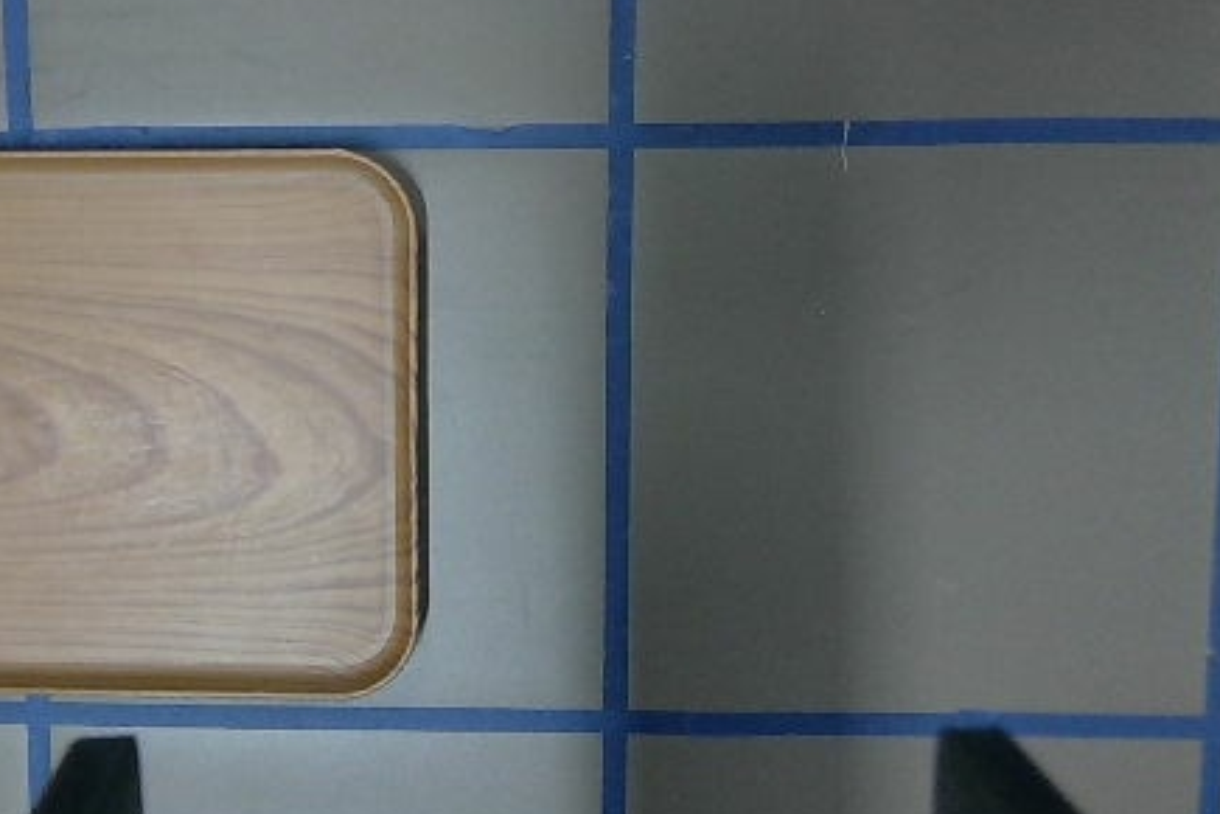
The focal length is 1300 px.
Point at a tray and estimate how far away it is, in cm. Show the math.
Pixel: (43, 419)
Endpoints: (42, 156), (45, 695)
Size in the image = √((45 − 42)² + (695 − 156)²) = 539 px
Physical size ≈ 22.5 cm
Depth = focal length × physical size ÷ size in the image = 1300 × 22.5 ÷ 539 = 54.3 cm
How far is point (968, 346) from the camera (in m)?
0.514
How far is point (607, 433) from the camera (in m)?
0.525
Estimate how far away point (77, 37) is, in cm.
52.2
